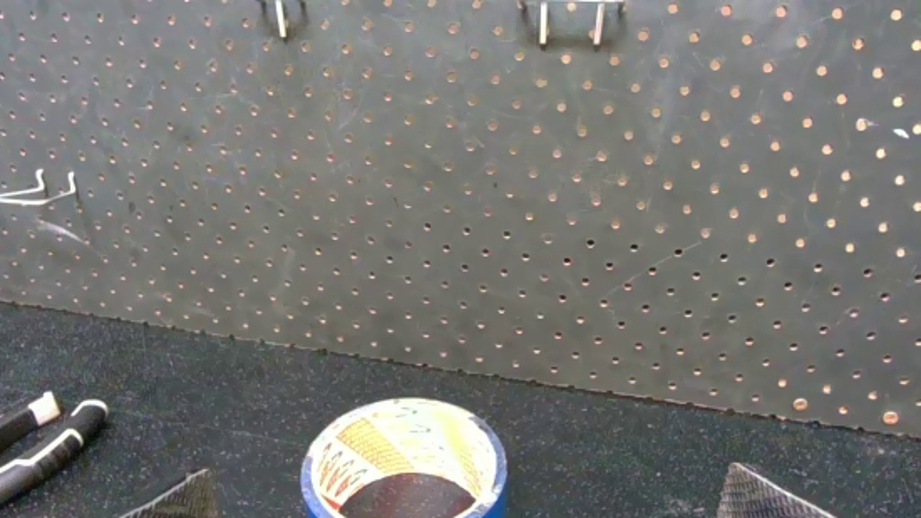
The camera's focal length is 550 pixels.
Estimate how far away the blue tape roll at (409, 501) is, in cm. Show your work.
True span ≈ 8.4 cm
Edge pixels: (305, 501), (504, 501)
Apparent span = 504 − 305 = 199 px
Distance from the camera = focal length × true span / apparent span = 550 × 8.4 / 199 = 23.2 cm
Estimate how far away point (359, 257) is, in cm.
37.2
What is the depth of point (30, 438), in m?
0.33
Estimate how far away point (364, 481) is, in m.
0.29
